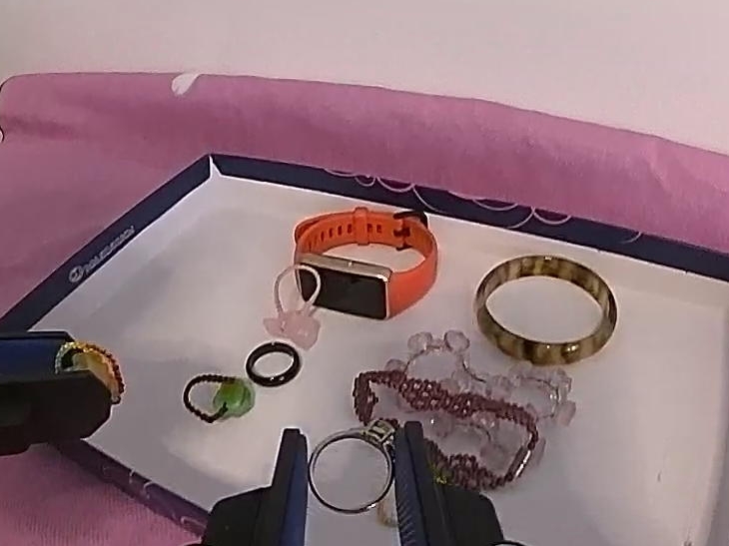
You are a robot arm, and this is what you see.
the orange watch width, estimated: 6.2 cm
